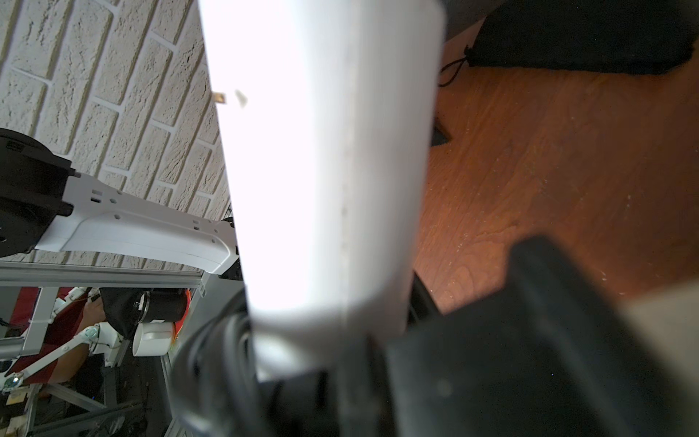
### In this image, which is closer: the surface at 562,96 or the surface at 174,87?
surface at 562,96

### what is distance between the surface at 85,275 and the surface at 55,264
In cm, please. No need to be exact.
5

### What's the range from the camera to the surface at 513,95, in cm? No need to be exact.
31

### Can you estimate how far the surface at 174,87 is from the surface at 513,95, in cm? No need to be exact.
62

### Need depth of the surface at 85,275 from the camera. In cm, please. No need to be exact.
56

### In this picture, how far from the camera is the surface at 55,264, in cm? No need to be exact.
53

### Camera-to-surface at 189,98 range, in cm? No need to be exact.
55

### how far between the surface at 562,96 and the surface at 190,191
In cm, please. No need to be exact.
73

